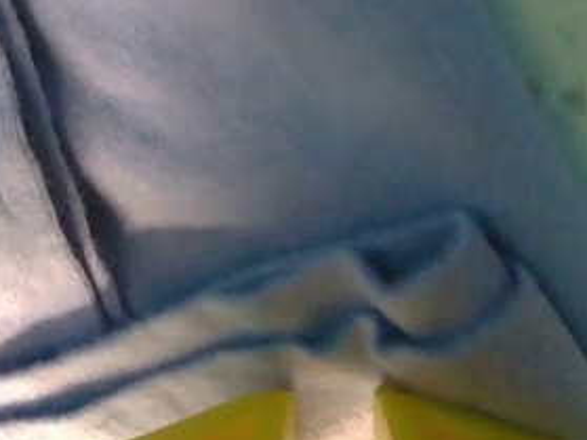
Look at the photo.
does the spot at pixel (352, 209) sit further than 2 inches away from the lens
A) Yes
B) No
A)
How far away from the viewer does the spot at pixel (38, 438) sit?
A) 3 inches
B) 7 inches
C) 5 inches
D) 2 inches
C)
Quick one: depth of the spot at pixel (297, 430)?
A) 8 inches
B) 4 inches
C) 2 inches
B)
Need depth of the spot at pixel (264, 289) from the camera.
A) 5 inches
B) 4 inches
B)
